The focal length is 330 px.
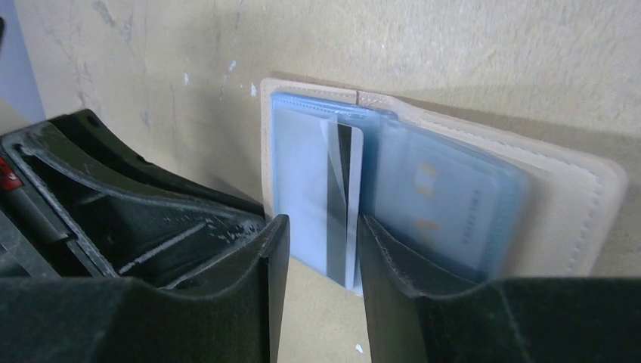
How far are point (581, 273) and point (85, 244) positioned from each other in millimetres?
208

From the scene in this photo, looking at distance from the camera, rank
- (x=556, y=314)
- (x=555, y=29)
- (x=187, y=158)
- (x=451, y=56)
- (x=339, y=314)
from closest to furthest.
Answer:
(x=556, y=314) → (x=555, y=29) → (x=451, y=56) → (x=339, y=314) → (x=187, y=158)

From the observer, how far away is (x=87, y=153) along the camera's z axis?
0.170 metres

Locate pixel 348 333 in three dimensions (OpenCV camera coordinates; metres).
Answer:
(0.013, 0.089, 0.199)

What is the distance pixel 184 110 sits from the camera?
240 mm

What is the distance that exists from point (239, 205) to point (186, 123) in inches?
3.58

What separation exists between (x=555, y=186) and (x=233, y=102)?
172mm

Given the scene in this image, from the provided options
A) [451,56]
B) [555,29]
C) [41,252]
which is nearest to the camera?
[555,29]

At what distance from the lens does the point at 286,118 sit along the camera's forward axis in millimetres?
165

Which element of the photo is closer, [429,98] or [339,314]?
[429,98]

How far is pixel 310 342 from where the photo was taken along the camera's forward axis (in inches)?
8.97

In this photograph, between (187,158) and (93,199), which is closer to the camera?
(93,199)

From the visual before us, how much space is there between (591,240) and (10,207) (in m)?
0.228

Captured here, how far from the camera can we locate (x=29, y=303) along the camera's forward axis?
3.3 centimetres

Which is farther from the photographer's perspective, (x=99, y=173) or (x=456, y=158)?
(x=99, y=173)

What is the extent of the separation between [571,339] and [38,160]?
0.190m

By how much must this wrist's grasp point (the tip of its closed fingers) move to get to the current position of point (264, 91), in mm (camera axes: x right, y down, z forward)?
(-33, -68, 33)

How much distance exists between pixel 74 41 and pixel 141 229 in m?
0.290

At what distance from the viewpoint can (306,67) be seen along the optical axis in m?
0.160

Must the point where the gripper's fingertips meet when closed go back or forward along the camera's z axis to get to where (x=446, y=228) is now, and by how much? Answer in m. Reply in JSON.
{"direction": "back", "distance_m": 0.022}

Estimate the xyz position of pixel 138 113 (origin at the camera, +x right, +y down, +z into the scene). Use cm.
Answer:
(-16.7, -6.6, 29.0)

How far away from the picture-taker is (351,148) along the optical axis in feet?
0.471

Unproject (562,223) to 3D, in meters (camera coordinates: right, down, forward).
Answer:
(0.077, 0.012, 0.107)

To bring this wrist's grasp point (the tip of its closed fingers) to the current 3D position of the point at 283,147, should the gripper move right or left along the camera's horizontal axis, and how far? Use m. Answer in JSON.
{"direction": "left", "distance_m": 0.021}

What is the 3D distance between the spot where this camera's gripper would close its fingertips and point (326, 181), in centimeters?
2.0

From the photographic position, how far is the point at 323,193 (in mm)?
163

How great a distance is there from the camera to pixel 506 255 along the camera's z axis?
0.117 metres
